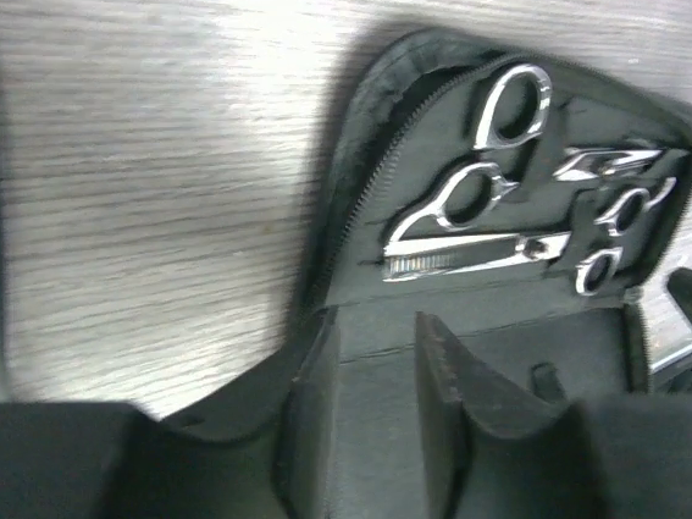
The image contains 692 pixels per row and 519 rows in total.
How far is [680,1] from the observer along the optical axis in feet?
0.638

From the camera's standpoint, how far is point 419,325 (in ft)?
0.427

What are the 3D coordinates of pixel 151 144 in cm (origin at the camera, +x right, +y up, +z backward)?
(-4.3, 2.5, -11.9)

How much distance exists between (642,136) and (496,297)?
9.3cm

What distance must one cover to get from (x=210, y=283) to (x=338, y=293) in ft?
0.128

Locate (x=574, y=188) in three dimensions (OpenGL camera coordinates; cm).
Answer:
(9.1, 2.8, -20.2)

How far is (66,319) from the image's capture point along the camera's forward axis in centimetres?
12.9

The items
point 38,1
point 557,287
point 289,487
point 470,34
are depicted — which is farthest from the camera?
point 557,287

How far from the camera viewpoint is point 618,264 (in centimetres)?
25.2

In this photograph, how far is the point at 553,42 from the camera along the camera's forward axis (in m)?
0.169

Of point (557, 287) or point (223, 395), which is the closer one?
point (223, 395)

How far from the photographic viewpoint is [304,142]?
5.47 inches

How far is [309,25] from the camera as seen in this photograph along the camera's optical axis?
124mm

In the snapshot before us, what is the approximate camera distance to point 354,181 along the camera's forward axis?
0.481 ft

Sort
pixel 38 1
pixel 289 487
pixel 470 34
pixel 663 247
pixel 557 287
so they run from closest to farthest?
pixel 289 487
pixel 38 1
pixel 470 34
pixel 557 287
pixel 663 247

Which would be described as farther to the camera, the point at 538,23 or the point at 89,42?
the point at 538,23

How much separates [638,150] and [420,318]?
14.1cm

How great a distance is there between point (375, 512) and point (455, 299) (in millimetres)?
81

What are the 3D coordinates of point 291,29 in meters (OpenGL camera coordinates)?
(-0.012, 0.053, -0.122)

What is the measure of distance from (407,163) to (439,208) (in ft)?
0.068

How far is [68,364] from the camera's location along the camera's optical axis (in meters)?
0.135

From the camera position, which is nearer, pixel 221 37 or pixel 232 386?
pixel 232 386

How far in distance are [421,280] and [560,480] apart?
143 millimetres
